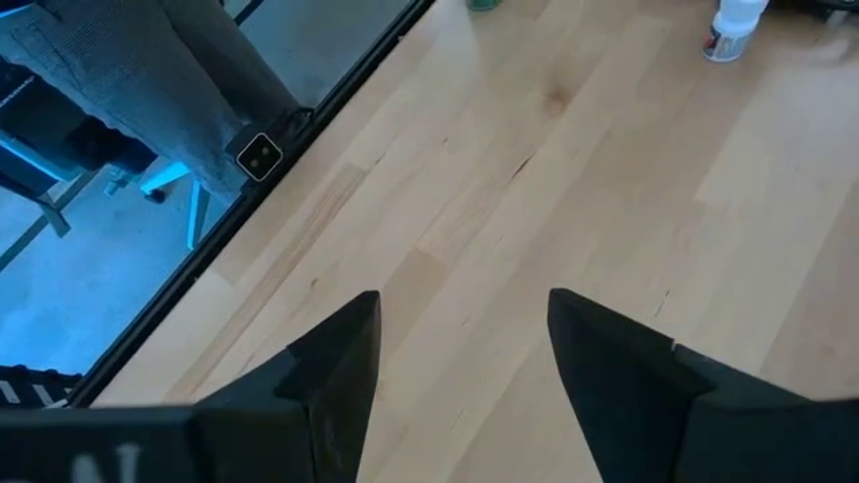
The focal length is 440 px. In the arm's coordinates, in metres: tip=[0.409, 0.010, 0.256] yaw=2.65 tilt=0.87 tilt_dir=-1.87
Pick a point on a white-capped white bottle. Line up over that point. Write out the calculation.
White-capped white bottle: at (729, 22)
Where the gripper would land: (518, 422)
Gap right in the image ~ 0.220 m
Gap up in the image ~ 0.322 m
Image right, in the arm's axes = (cos(yaw), sin(yaw)) = (cos(2.65), sin(2.65)) = (-0.882, 0.472)
Image up, in the arm's axes = (-sin(yaw), cos(yaw)) = (-0.472, -0.882)
Move = gap right * image right + gap up * image up = 0.220 * (-0.882, 0.472) + 0.322 * (-0.472, -0.882) = (-0.346, -0.180) m
Target = tip + move = (0.409, 0.010) + (-0.346, -0.180) = (0.063, -0.170) m
Distance to move = sqrt((-0.346)**2 + (-0.180)**2) = 0.390 m
Lined up before moving (within 0.02 m)? 0.390 >= 0.02, so no
